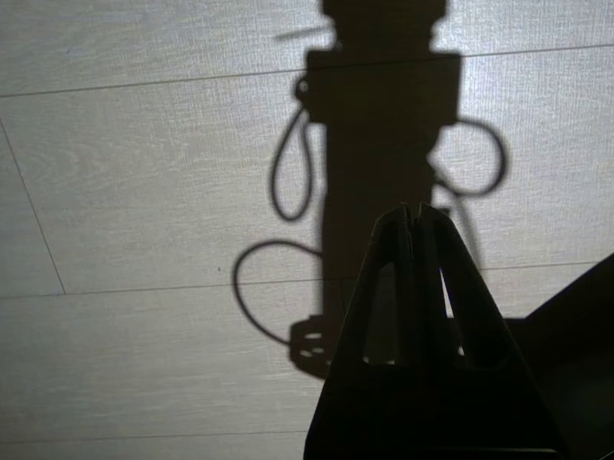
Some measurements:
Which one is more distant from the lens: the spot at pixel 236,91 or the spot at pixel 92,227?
spot at pixel 92,227
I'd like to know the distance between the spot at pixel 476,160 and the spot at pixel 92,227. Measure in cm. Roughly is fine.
37
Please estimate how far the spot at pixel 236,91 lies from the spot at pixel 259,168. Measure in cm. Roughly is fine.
7
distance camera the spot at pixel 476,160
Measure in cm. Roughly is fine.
42
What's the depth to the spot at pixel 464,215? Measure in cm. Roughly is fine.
44
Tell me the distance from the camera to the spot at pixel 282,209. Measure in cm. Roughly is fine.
46
